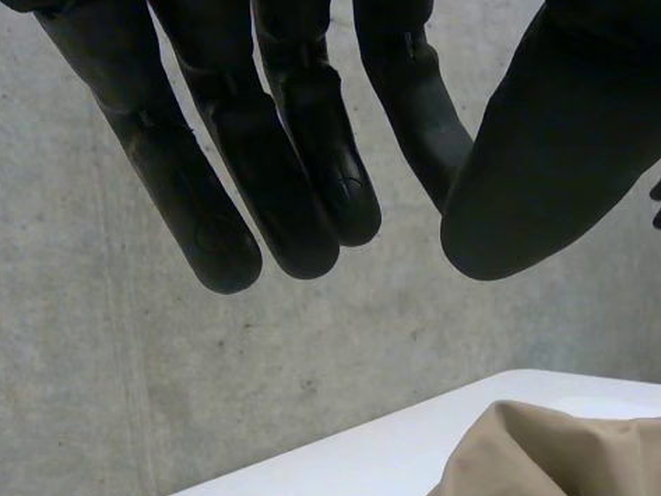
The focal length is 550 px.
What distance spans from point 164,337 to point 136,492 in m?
0.166

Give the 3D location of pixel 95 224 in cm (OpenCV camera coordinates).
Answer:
(-23.9, -2.3, 58.2)

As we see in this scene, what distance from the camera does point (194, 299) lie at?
2.086ft

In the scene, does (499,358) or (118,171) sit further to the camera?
(499,358)

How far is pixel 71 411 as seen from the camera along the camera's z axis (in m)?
0.554

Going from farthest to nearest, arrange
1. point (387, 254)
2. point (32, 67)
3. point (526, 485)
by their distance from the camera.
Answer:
point (387, 254), point (32, 67), point (526, 485)

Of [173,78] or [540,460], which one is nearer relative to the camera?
[540,460]

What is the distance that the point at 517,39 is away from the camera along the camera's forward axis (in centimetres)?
104.4

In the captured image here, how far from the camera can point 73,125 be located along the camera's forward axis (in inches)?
22.69

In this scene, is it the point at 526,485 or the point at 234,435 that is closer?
the point at 526,485

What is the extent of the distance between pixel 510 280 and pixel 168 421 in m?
0.645

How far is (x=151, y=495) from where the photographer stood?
1.933 feet

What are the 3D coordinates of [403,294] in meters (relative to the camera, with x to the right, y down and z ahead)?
(0.110, 0.070, 0.824)

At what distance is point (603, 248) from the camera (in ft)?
3.873

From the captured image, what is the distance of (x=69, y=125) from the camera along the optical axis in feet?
1.885

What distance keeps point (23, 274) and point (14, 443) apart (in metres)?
0.159

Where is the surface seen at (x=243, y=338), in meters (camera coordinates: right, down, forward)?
(-0.104, 0.110, 0.667)

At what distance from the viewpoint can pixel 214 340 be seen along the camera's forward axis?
64.6 centimetres

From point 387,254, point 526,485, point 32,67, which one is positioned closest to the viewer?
point 526,485

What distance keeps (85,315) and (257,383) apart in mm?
213

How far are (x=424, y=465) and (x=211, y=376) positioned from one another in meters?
0.263

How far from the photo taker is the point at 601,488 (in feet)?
0.831

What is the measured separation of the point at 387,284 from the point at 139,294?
0.356m
